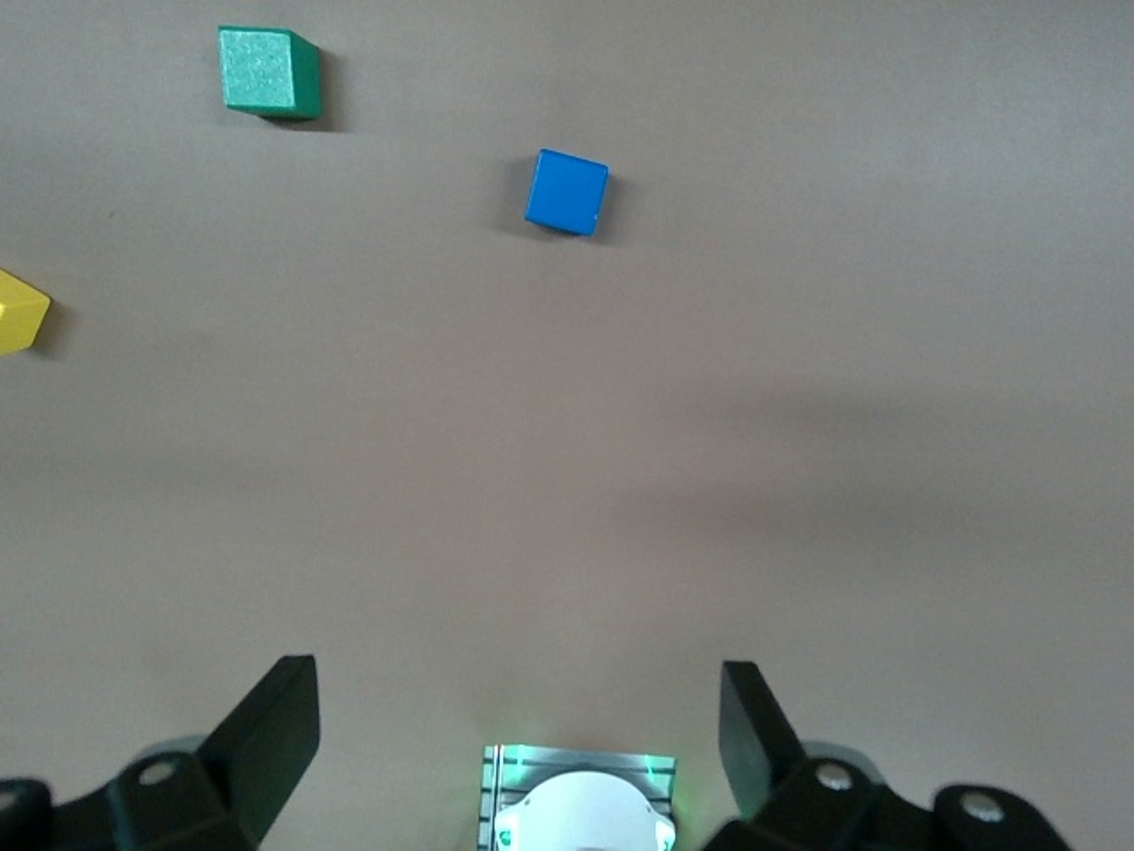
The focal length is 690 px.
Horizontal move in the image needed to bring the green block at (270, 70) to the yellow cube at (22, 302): left.
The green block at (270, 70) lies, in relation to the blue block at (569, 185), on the left side of it in the image.
